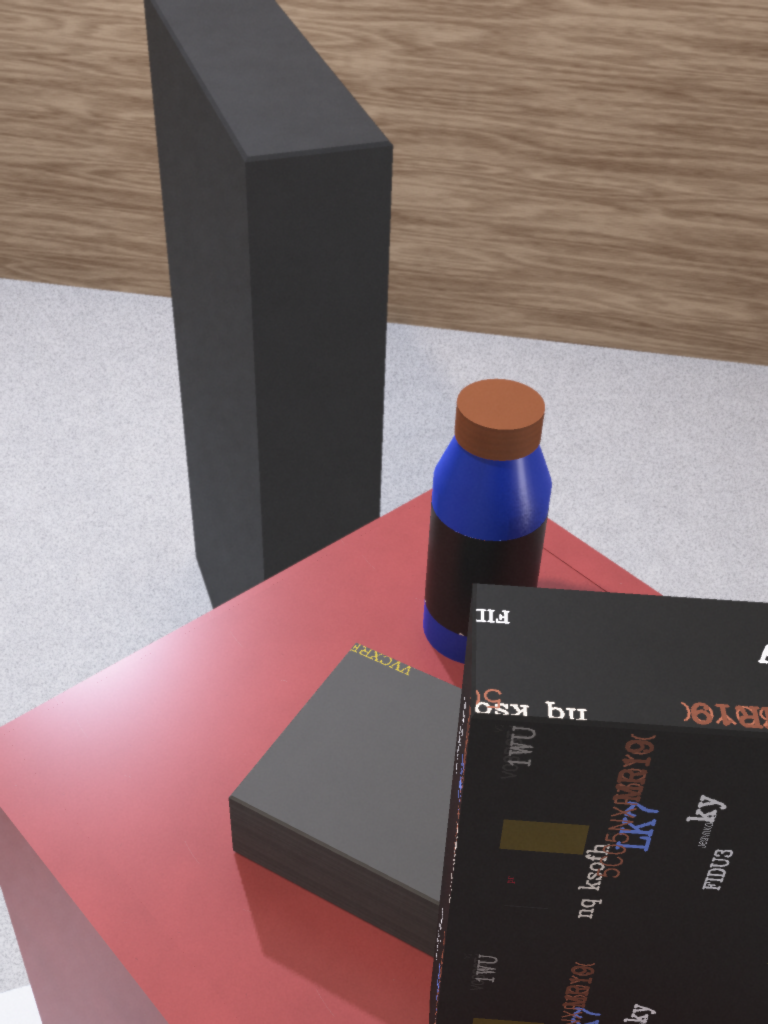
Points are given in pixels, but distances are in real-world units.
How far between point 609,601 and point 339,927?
0.593ft

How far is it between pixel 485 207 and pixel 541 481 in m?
2.446

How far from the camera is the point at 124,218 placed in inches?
115.88

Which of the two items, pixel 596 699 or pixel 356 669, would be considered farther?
pixel 356 669

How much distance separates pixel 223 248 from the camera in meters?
1.450

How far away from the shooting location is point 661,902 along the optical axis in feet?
0.866

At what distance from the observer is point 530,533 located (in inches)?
16.99

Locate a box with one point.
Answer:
(360, 795)

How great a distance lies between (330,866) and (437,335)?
8.689ft

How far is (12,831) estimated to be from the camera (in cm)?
41.5

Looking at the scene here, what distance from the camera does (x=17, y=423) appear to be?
264.3 cm

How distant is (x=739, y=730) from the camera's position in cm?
22.8

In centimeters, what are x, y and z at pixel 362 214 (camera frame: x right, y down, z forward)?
(-2.3, -32.2, 132.7)

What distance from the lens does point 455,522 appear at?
42.9 centimetres

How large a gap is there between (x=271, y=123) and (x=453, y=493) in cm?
98.8

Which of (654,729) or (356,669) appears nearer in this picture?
(654,729)

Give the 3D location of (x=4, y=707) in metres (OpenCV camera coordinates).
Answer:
(-0.631, 0.325, 2.038)
